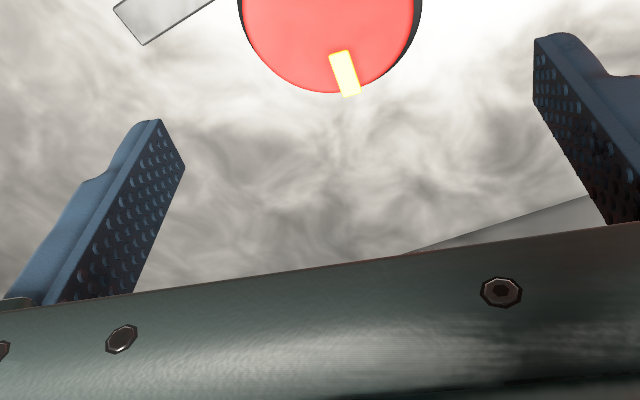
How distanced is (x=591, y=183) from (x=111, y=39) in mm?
328

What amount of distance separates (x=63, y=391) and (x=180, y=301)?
18mm

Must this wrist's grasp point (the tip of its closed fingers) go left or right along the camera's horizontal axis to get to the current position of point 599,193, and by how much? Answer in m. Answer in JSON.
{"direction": "right", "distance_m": 0.052}

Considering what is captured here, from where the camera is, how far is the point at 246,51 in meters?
0.338

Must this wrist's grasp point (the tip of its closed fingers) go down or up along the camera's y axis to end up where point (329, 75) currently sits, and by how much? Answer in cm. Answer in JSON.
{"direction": "up", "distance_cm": 5.0}

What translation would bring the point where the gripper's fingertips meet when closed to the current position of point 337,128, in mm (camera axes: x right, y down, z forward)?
(7, -26, 221)

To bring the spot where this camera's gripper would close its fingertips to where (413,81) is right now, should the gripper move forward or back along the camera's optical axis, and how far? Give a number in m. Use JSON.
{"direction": "forward", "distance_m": 0.191}

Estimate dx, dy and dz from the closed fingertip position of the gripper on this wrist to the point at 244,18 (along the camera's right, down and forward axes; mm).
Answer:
(-51, -79, 140)

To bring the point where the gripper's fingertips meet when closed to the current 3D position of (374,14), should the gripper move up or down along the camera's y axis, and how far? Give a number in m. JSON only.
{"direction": "up", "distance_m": 0.078}

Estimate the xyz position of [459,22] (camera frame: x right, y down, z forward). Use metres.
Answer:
(0.089, -0.113, 0.312)

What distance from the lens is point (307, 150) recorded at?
38.7cm

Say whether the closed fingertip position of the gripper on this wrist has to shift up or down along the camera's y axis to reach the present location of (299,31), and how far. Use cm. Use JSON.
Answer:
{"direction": "up", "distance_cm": 7.2}

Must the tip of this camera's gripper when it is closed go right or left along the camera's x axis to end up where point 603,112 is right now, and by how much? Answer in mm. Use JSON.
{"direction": "right", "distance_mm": 52}

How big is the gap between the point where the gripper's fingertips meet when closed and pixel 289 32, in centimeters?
16.1

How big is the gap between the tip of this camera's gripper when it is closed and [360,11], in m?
0.153

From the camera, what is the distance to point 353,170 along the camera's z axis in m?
0.395

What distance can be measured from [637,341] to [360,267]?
0.105ft

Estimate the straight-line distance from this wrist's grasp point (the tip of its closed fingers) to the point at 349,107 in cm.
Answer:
21.3

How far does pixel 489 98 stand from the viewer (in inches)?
13.55

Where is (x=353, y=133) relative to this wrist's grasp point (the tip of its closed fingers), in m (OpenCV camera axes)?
(0.019, -0.023, 0.223)
